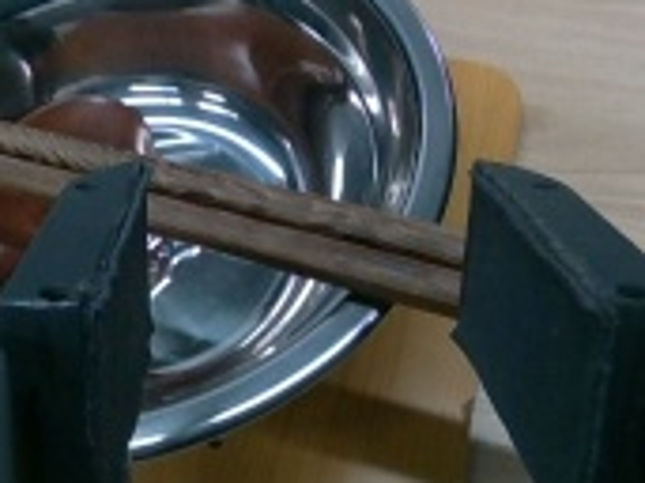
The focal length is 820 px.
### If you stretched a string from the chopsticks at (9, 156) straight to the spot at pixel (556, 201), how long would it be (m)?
Approx. 0.104 metres.

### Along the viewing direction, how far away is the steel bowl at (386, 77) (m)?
Approx. 0.168 metres.

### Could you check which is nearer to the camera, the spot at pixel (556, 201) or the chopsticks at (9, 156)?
The spot at pixel (556, 201).

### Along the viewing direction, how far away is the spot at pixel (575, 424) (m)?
Approx. 0.080 metres.

